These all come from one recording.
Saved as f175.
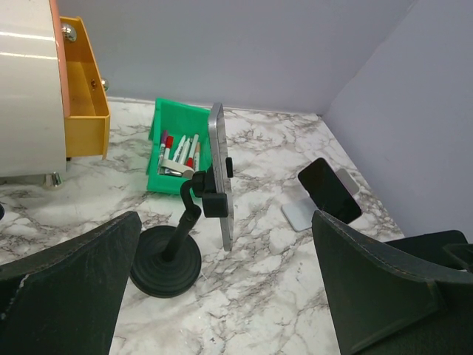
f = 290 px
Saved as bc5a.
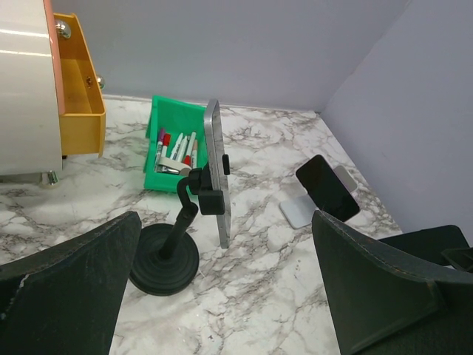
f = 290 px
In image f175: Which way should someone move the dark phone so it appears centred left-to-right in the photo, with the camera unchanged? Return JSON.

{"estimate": "left"}

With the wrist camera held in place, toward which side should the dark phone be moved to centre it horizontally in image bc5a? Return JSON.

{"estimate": "left"}

